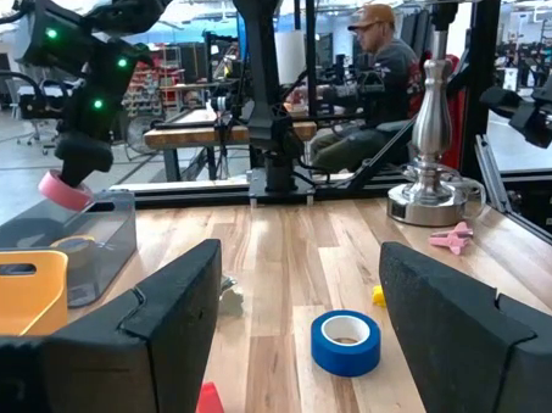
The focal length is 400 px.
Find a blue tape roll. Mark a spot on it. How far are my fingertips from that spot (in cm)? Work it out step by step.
Where the fingertips would meet: pixel (304, 266), depth ~ 11.0 cm
Blue tape roll: pixel (344, 331), depth ~ 38.8 cm
Forward = object depth - fingertip depth = 38.8 - 11.0 = 27.8 cm
Right of the fingertips ~ 6.6 cm
Down from the fingertips ~ 11.4 cm
Total distance = sqrt(forward**2 + right**2 + down**2) = sqrt(27.8**2 + 6.6**2 + 11.4**2) = 30.8 cm
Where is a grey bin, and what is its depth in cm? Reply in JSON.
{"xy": [49, 223], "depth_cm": 61.2}
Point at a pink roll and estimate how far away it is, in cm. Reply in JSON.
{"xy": [71, 197], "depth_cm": 52.5}
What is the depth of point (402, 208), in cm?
67.8
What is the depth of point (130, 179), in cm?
344.6
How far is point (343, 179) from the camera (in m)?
0.864
